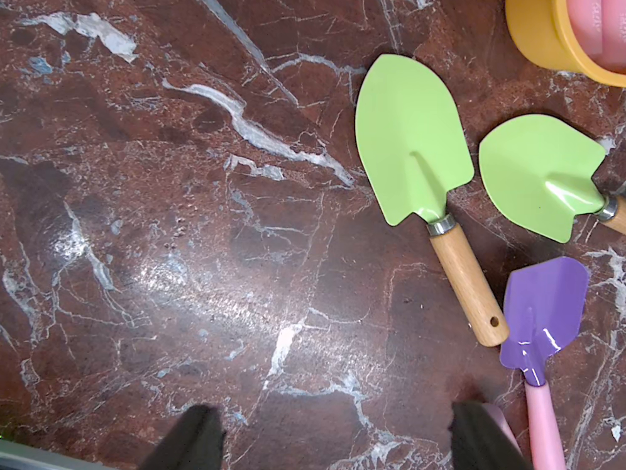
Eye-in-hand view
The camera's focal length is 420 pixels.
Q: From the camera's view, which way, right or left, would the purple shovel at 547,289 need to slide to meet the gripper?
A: Left.
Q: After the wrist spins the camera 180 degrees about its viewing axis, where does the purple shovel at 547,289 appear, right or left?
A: Left.
